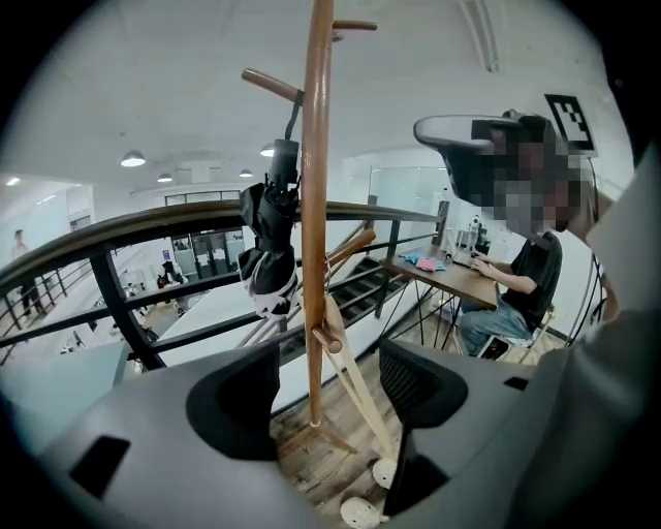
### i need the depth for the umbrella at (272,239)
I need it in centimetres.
20.5 centimetres

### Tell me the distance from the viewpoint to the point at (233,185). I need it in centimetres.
564.3 centimetres

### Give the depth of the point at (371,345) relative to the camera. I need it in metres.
1.015 metres

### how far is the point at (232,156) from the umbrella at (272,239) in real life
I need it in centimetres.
664.1 centimetres

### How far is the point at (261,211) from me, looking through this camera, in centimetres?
19.0 centimetres

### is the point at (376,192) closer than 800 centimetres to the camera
Yep

